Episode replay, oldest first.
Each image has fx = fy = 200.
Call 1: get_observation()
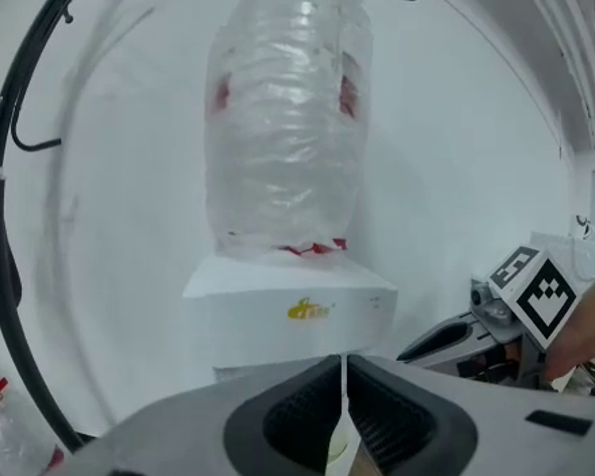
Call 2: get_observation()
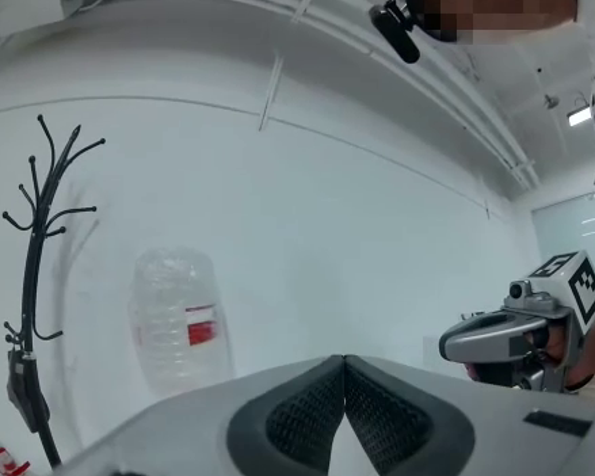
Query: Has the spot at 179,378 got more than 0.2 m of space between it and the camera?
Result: Yes.
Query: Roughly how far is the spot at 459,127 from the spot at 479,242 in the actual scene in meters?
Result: 1.434
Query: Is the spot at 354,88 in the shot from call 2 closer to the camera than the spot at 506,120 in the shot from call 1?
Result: No.
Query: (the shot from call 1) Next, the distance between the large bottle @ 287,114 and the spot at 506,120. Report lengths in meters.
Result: 1.385
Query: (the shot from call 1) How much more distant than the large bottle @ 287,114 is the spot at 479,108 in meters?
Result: 0.413
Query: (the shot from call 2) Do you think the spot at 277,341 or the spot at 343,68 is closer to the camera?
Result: spot at 277,341
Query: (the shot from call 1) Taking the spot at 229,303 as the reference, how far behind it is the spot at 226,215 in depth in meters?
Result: 0.071
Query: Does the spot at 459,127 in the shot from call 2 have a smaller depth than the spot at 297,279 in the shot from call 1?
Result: No.
